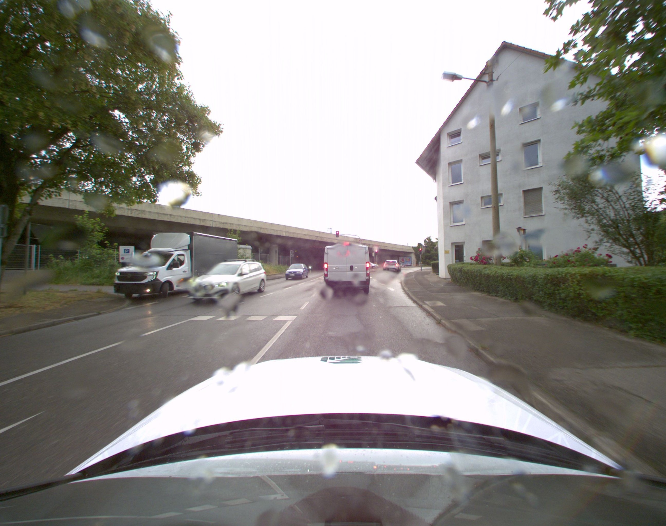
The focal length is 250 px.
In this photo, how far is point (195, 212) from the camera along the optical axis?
30470mm

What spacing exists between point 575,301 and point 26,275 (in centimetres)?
1783

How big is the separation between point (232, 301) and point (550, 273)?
9.82 metres

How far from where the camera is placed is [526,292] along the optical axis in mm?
6904

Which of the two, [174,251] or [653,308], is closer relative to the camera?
[653,308]

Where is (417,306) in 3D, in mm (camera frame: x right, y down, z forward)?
(2550, 1416, 7991)

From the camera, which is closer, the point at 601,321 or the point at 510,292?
the point at 601,321

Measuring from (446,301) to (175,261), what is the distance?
474 inches

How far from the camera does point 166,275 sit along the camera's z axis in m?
11.6

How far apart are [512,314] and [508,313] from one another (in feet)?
0.89

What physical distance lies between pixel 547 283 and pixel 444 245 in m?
11.4

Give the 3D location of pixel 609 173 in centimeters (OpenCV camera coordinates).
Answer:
(707, -226, 649)

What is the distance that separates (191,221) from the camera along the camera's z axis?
30.2m

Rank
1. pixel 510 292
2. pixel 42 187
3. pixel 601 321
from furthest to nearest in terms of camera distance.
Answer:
pixel 42 187 → pixel 510 292 → pixel 601 321

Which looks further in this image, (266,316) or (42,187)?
(42,187)

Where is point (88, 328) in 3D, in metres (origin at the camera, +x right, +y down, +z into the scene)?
(-6.03, 1.60, 6.03)

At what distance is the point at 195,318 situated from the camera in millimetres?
6777

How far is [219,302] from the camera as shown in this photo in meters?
9.83

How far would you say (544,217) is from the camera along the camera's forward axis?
13728 millimetres

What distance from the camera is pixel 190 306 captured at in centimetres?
882

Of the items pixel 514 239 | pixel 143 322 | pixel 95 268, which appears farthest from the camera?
pixel 95 268

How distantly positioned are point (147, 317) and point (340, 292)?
711 cm

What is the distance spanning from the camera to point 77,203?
22997 millimetres
